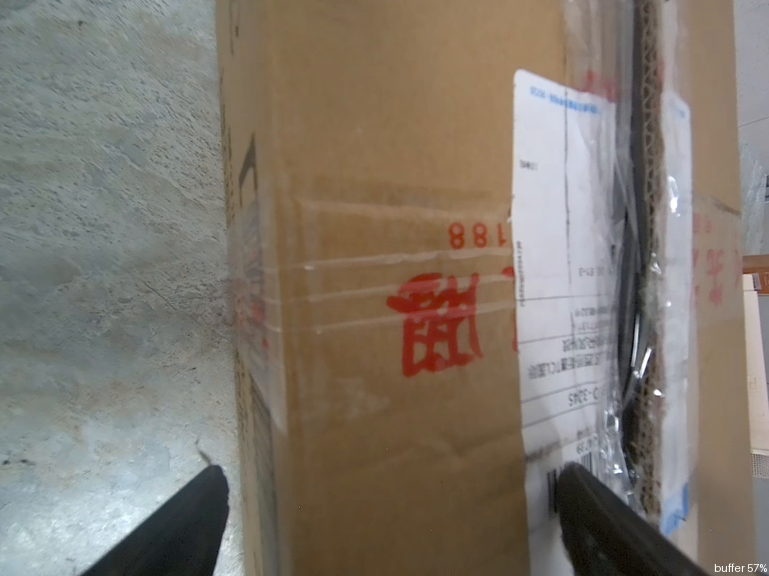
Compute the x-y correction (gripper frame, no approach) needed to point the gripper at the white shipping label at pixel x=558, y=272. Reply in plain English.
Lining the jaws up with the white shipping label at pixel x=558, y=272 requires a translation of 4.5 centimeters to the right and 4.8 centimeters up.

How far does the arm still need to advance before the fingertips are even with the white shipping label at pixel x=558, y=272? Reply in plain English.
The forward offset of the white shipping label at pixel x=558, y=272 from the gripper's fingertips along the approach axis is 2.1 centimeters.

